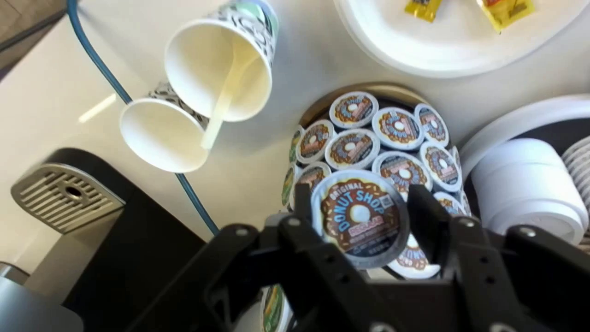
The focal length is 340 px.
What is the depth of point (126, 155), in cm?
51.8
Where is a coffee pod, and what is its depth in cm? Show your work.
Pixel: (355, 106)
Edge pixels: (329, 112), (378, 107)
Apparent span = √((378 − 329)² + (112 − 107)²) = 49 px
Actual span ≈ 5.0 cm
Depth = focal length × actual span / apparent span = 340 × 5.0 / 49 = 34.7 cm
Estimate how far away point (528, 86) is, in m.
0.360
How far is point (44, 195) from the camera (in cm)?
54.6
